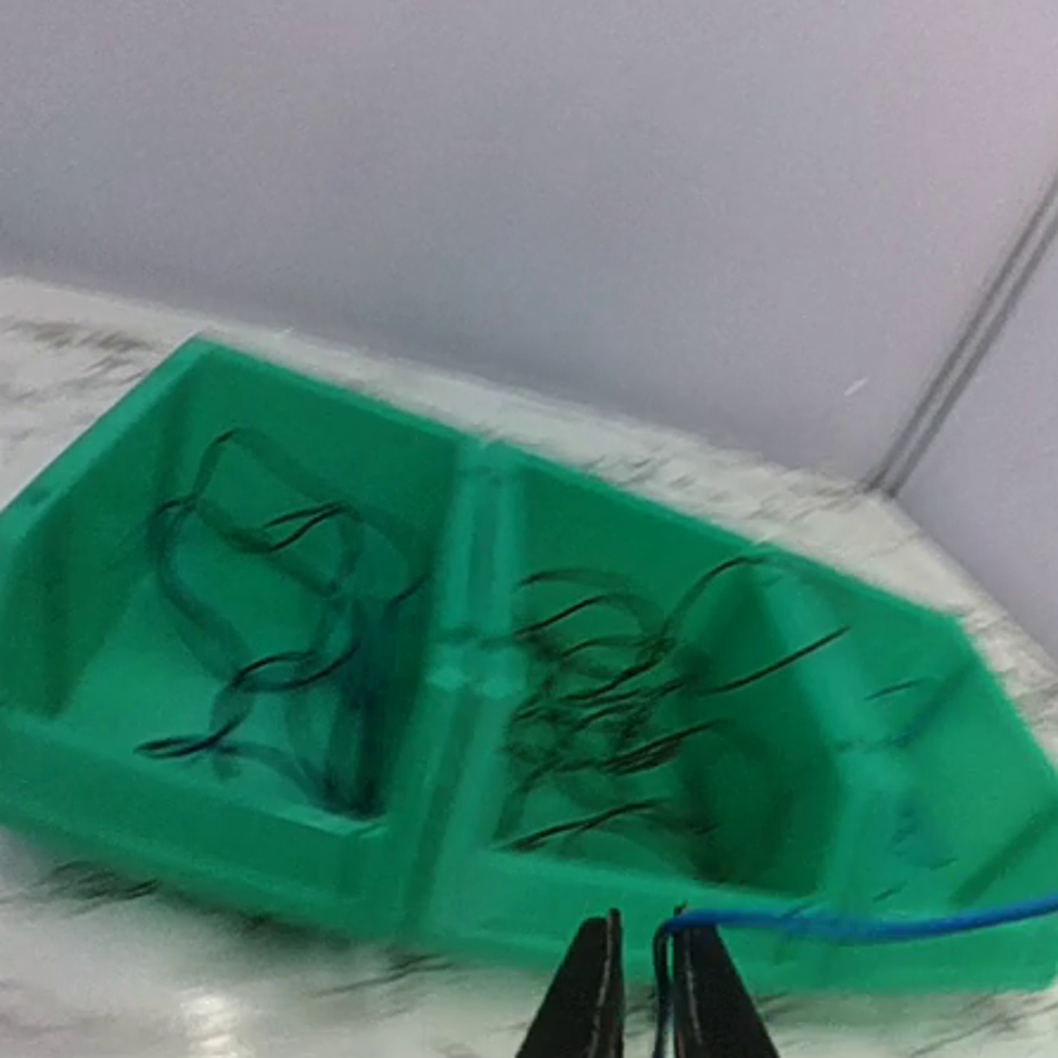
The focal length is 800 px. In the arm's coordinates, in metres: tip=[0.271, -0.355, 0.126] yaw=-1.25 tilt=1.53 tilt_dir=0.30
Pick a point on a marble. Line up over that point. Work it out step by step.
Marble: pixel (22, 969)
Where the gripper would land: below the picture
Gap right in the picture ≈ -0.103 m
Gap up in the picture ≈ 0.010 m
Picture right, in the arm's axes = (cos(yaw), sin(yaw)) = (cos(-1.25), sin(-1.25)) = (0.315, -0.949)
Picture up, in the arm's axes = (-sin(yaw), cos(yaw)) = (0.949, 0.315)
Move = gap right · picture right + gap up · picture up = -0.103 · (0.315, -0.949) + 0.010 · (0.949, 0.315) = (-0.023, 0.101) m
New position = tip + move = (0.271, -0.355) + (-0.023, 0.101) = (0.248, -0.254) m
Distance to move = √((-0.023)² + 0.101²) = 0.104 m
Lined up already (within 0.02 m)? 0.104 ≥ 0.02, so no
